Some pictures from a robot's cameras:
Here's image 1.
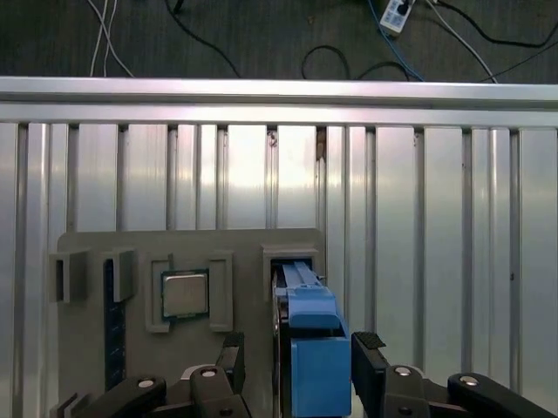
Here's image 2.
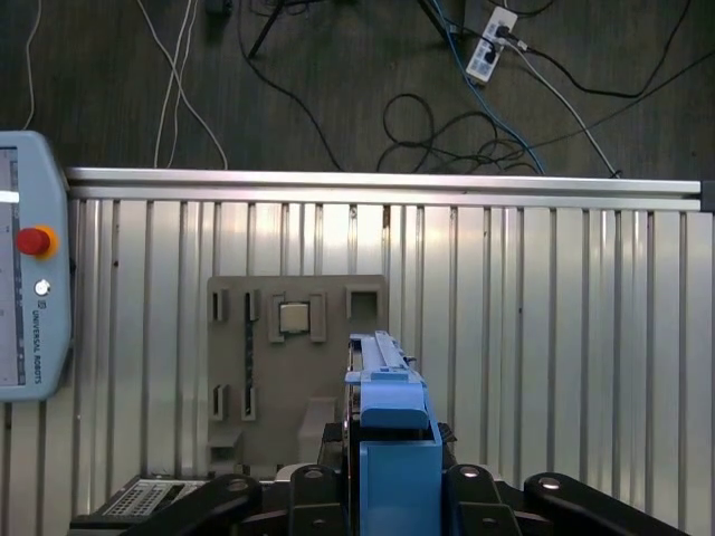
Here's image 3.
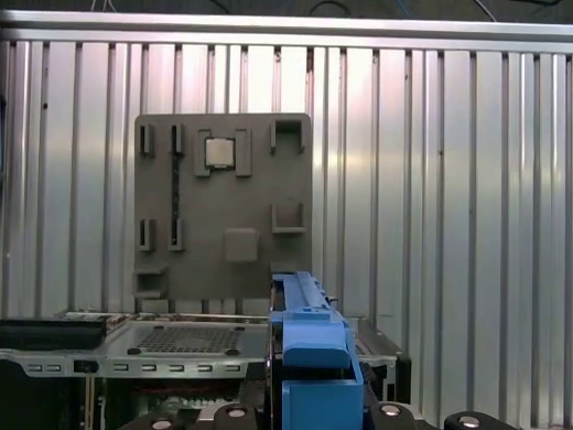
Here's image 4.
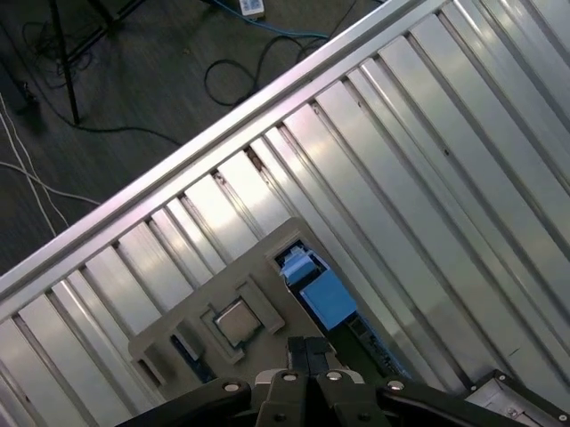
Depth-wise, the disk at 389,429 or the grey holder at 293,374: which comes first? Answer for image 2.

The disk is in front.

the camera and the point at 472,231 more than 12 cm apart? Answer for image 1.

yep

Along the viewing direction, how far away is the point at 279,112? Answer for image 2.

It's about 137.0 cm away.

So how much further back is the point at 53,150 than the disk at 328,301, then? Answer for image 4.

The point at 53,150 sits 99.4 cm further back.

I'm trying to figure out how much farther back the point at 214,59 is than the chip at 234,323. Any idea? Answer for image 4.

Looks like 86.7 cm.

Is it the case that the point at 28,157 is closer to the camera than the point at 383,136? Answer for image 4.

nope

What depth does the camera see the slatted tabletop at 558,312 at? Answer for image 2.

That's 52.8 cm.

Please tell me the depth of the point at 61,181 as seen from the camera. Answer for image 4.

Roughly 118.3 cm.

